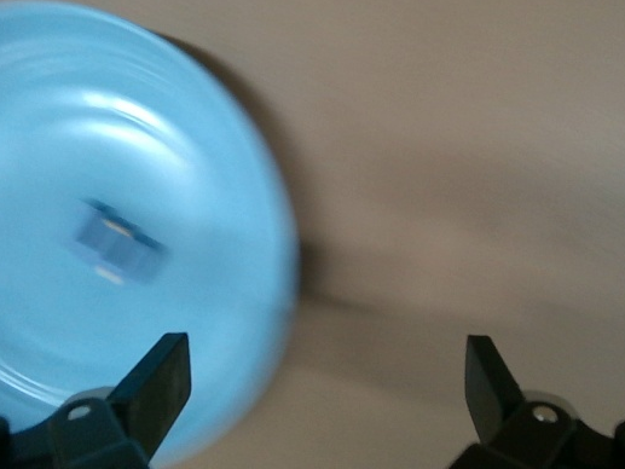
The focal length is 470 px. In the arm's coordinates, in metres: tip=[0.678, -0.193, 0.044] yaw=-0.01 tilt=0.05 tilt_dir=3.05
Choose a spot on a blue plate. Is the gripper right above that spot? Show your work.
Blue plate: at (39, 105)
Going straight down, the gripper lands at: (340, 309)
Offset right in the image ≈ -0.133 m
Offset up in the image ≈ 0.097 m
Image right, in the arm's axes = (cos(yaw), sin(yaw)) = (cos(-0.01), sin(-0.01)) = (1.000, -0.010)
Image up, in the arm's axes = (-sin(yaw), cos(yaw)) = (0.010, 1.000)
Move = offset right × image right + offset up × image up = -0.133 × (1.000, -0.010) + 0.097 × (0.010, 1.000) = (-0.132, 0.098) m
Goal = tip + move = (0.678, -0.193) + (-0.132, 0.098) = (0.546, -0.095) m
Distance to move = √((-0.132)² + 0.098²) = 0.164 m
Lined up (within 0.02 m)? 0.164 ≥ 0.02, so no
